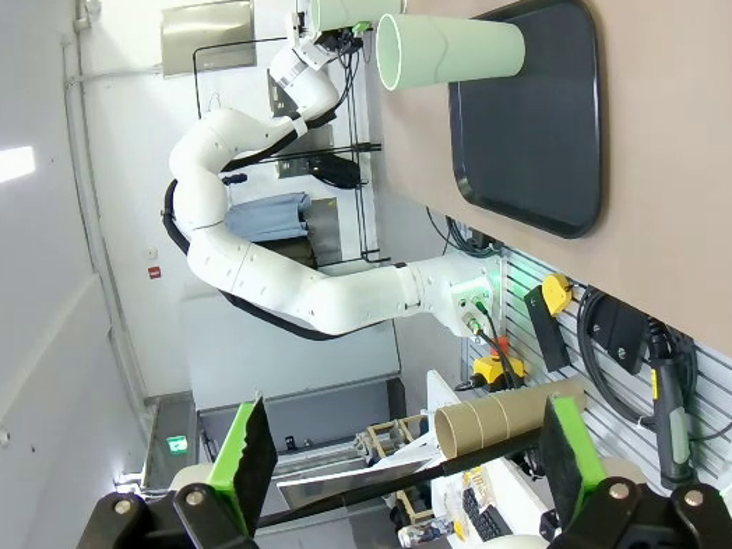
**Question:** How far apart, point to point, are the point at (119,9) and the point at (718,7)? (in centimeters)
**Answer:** 470.4 cm.

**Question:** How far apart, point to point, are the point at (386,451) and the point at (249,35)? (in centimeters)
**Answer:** 353.8 cm.

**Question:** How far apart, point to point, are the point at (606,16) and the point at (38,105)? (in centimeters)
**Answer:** 377.9 cm.

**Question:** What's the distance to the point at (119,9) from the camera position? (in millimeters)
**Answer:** 3672 mm.

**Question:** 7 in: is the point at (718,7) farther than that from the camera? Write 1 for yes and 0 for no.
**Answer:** 1

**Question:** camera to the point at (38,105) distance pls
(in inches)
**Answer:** 116.9 in.

